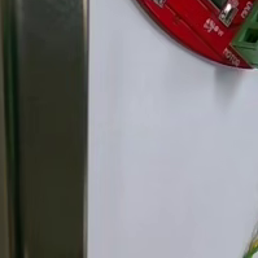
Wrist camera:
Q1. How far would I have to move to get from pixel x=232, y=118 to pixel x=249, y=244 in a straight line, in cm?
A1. 4

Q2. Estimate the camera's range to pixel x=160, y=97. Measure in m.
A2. 0.13

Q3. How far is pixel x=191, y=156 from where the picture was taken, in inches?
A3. 6

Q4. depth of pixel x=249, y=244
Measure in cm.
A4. 16

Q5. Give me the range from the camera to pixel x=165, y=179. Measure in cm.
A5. 14

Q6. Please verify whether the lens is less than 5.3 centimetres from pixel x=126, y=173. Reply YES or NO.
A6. NO

